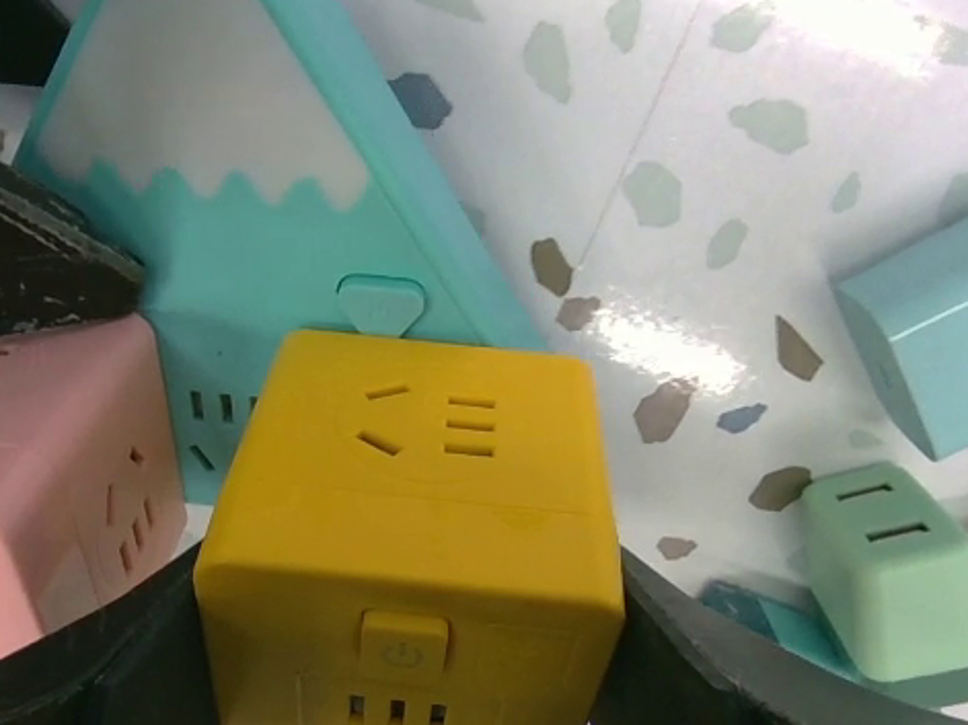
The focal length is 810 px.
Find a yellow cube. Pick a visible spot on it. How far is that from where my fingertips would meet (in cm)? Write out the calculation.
Where the fingertips would meet: at (407, 555), depth ≈ 14.9 cm
Yellow cube: at (410, 580), depth ≈ 10.6 cm
Forward = object depth - fingertip depth = 10.6 - 14.9 = -4.3 cm
Right of the fingertips ≈ 0.1 cm
Down from the fingertips ≈ -0.2 cm
Straight-line distance = √(forward² + right² + down²) = √((-4.3)² + 0.1² + (-0.2)²) = 4.3 cm
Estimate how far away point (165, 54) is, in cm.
12.5
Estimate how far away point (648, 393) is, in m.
0.20
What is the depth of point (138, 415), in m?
0.16
